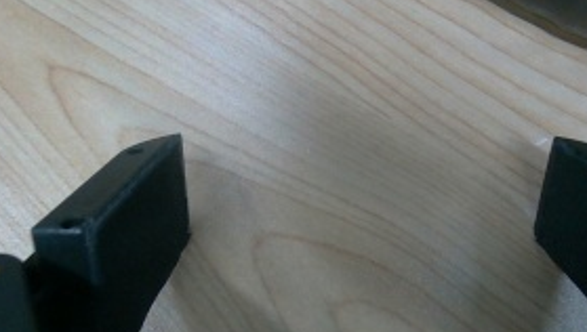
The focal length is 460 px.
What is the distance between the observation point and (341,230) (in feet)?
0.335

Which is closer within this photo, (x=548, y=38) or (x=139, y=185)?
(x=139, y=185)

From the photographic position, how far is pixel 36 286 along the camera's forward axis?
66mm

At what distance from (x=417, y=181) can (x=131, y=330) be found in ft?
0.219

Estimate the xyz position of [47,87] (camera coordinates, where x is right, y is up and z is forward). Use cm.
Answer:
(-6.5, 2.1, 12.3)

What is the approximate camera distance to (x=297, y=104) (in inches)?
4.59

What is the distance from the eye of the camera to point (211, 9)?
0.432ft

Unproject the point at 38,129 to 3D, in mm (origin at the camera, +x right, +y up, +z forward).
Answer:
(-64, 9, 118)

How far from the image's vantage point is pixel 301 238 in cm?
10.2

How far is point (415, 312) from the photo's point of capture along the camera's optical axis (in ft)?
0.308

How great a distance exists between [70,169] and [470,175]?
3.75 inches

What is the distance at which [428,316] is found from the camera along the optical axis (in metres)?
0.093

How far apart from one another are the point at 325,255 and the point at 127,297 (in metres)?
0.043

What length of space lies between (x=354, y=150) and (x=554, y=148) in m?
0.044

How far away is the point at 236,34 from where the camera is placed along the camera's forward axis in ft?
0.418

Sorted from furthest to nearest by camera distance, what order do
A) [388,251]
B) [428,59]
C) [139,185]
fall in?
1. [428,59]
2. [388,251]
3. [139,185]

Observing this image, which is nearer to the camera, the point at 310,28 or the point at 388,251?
the point at 388,251

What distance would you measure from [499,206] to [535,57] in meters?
0.046

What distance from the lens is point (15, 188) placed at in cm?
11.1

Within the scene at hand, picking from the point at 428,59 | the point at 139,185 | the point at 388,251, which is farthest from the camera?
the point at 428,59

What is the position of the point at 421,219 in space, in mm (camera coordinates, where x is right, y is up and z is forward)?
(29, -12, 102)

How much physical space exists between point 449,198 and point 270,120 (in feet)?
0.154
